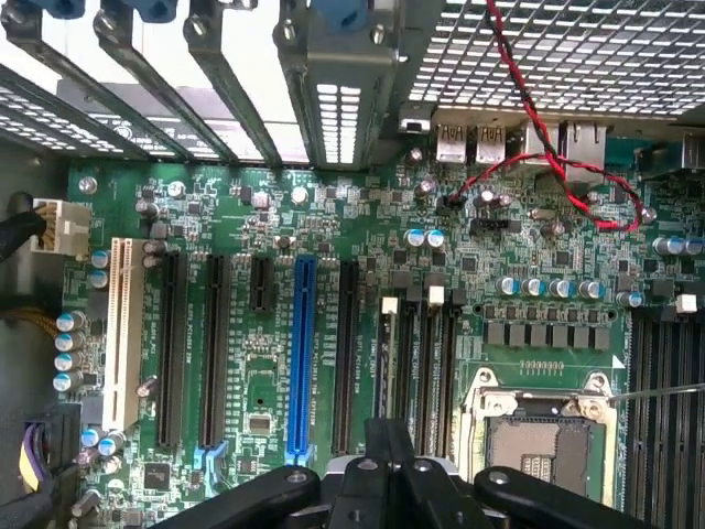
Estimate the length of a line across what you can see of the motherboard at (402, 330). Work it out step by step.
Physical size ≈ 27.3 cm
Endpoints: (57, 344), (631, 322)
Size in the image = √((631 − 57)² + (344 − 322)²) = 574 px
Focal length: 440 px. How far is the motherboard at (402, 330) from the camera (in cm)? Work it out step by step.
Depth = focal length × physical size / size in the image = 440 × 27.3 / 574 = 20.9 cm
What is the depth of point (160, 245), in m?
0.200
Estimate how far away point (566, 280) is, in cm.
20.3
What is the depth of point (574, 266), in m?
0.212
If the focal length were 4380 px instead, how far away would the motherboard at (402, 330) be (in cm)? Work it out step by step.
Depth = focal length × physical size / size in the image = 4380 × 27.3 / 574 = 208.3 cm
